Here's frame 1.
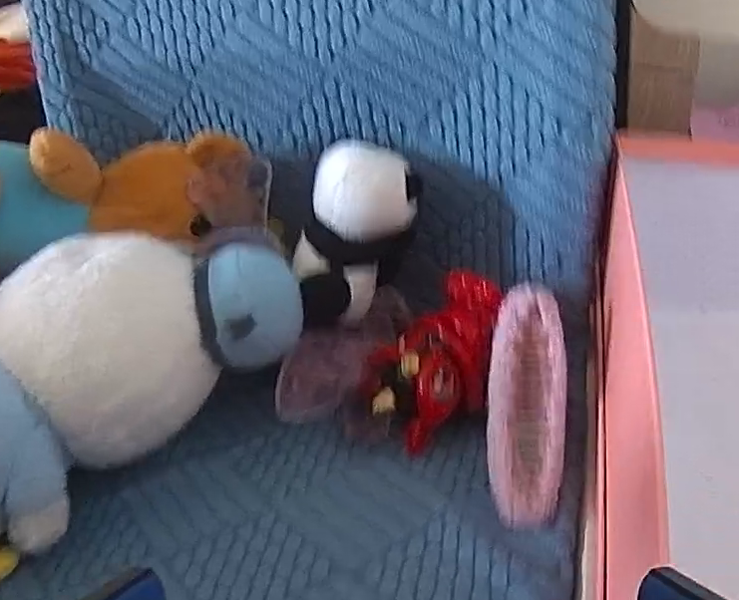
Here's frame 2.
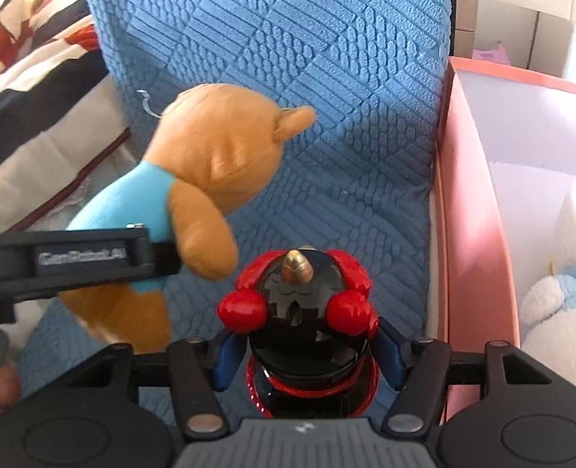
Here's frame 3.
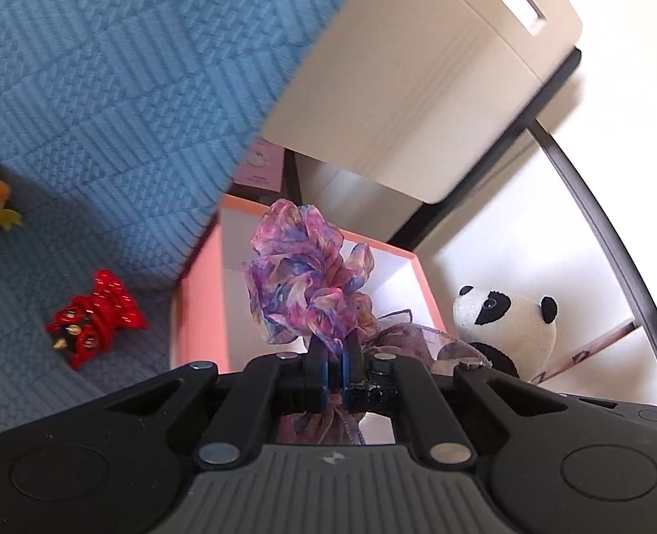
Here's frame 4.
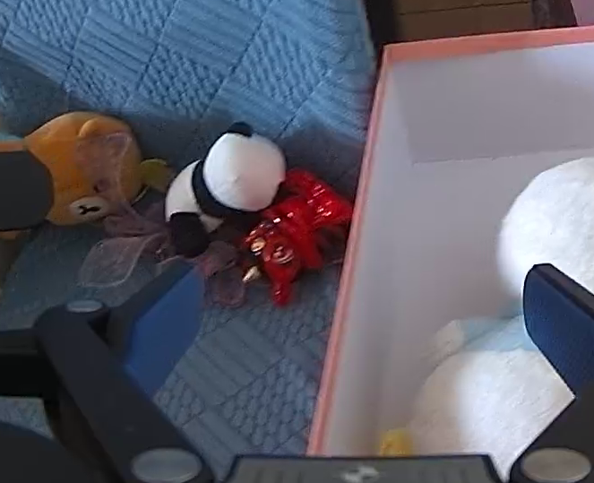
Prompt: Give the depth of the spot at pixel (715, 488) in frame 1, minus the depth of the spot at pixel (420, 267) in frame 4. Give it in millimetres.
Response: -118

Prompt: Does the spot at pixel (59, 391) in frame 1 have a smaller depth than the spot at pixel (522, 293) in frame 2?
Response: Nope

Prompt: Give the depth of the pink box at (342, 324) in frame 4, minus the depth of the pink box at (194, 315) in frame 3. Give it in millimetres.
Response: -53

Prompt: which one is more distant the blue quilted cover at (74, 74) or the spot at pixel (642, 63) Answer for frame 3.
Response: spot at pixel (642, 63)

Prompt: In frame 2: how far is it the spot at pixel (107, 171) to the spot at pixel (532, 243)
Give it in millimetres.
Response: 481

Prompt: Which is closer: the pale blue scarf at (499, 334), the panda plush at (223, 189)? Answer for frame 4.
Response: pale blue scarf

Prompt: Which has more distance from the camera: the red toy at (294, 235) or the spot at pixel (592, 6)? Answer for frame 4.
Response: spot at pixel (592, 6)

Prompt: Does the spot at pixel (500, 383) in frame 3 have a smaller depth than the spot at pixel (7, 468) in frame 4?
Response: Nope

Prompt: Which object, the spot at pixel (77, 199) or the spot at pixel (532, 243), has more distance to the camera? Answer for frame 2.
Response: spot at pixel (77, 199)

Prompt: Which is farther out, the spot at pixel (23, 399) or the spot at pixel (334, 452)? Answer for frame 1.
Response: spot at pixel (334, 452)

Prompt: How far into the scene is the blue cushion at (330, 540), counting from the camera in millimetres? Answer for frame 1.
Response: 333

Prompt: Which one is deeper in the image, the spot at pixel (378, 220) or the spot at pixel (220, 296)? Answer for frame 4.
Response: spot at pixel (220, 296)

